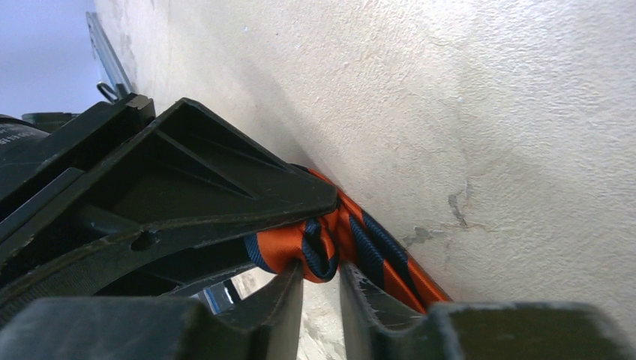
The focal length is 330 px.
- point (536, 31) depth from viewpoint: 7.8 cm
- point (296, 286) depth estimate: 11.3 cm
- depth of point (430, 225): 11.9 cm
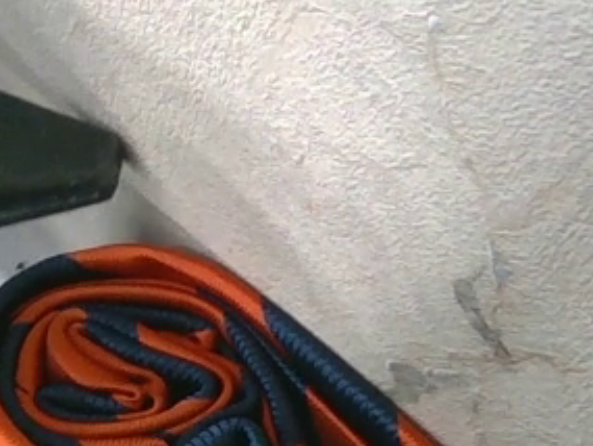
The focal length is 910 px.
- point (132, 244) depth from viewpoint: 15.0 cm
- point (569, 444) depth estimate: 10.9 cm
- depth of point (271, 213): 13.1 cm
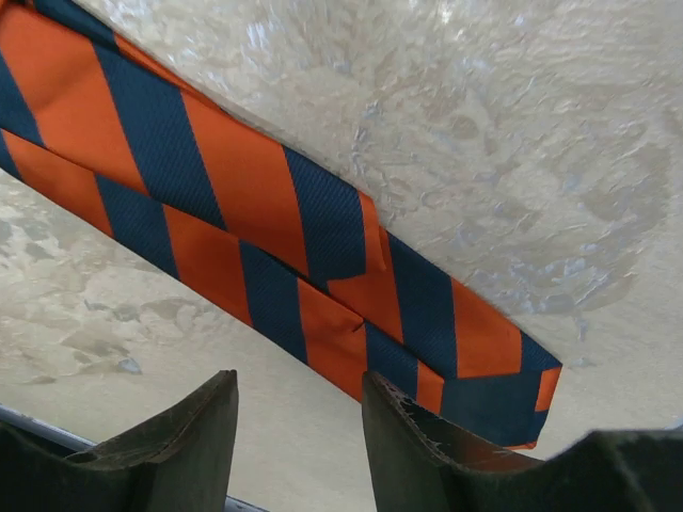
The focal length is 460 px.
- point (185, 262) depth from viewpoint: 15.8 cm
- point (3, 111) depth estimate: 12.4 cm
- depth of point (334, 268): 15.8 cm
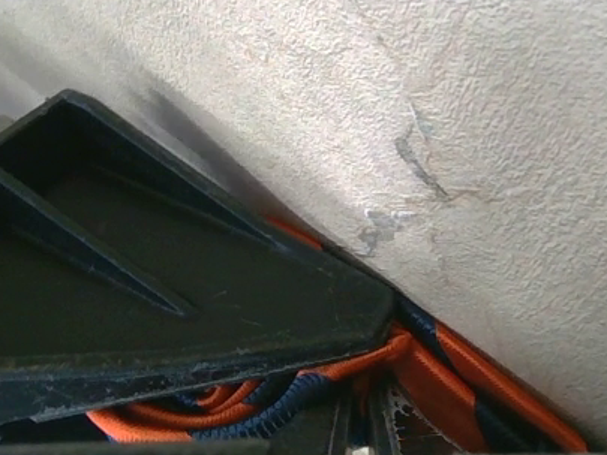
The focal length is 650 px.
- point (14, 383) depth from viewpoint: 10.9 cm
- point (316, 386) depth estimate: 12.3 cm
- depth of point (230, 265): 12.8 cm
